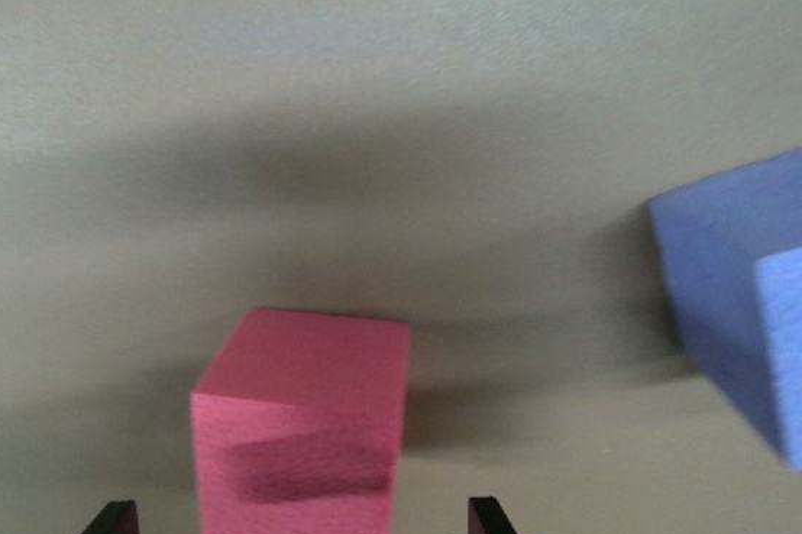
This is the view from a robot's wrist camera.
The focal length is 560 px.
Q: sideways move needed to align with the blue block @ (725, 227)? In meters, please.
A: 0.102 right
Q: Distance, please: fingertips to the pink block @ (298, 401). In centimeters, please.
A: 3.4
